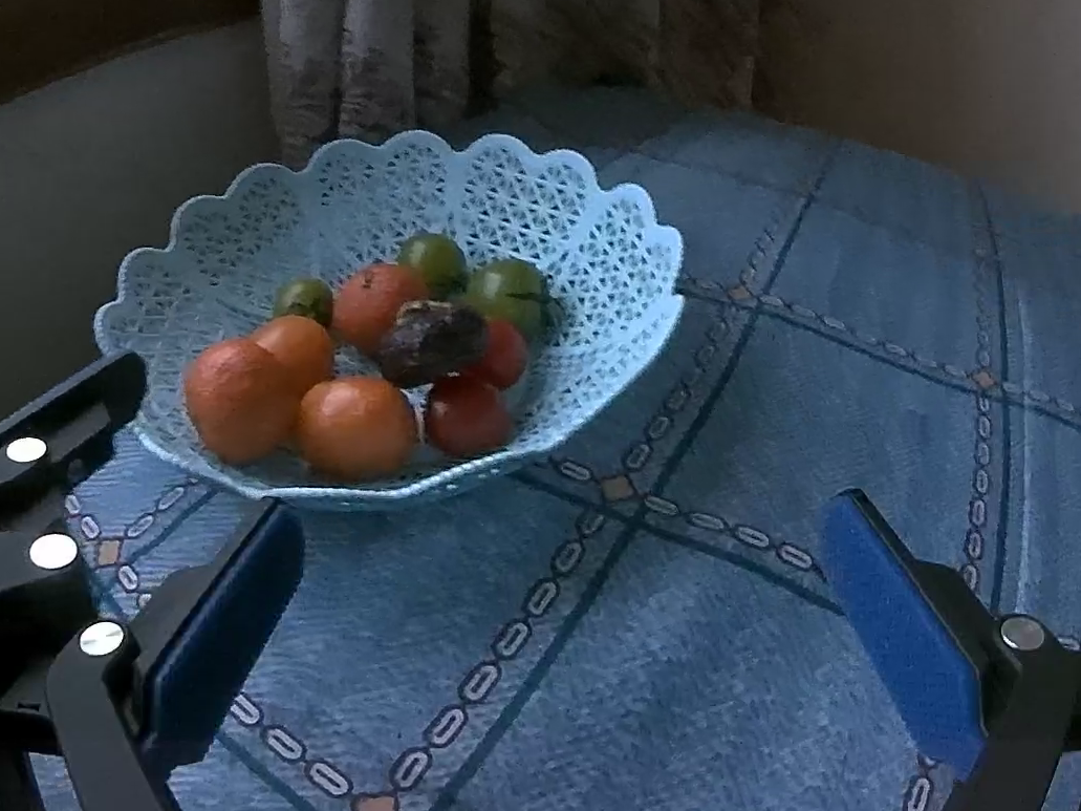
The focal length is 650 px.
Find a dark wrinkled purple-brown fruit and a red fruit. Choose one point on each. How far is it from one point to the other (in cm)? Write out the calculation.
Dark wrinkled purple-brown fruit: at (430, 340), depth ≈ 19.8 cm
Red fruit: at (471, 421), depth ≈ 20.8 cm
Gap in the image plane ≈ 2.9 cm
Depth gap = 20.8 − 19.8 = 1.0 cm
Straight-line distance = √(gap in the image plane² + depth gap²) = √(2.9² + 1.0²) = 3.1 cm
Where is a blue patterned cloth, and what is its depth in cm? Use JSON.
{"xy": [564, 709], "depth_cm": 14.7}
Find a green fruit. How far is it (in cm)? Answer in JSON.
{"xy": [436, 255], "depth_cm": 27.8}
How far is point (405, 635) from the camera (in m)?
0.163
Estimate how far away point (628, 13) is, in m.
0.591
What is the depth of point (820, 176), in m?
0.413
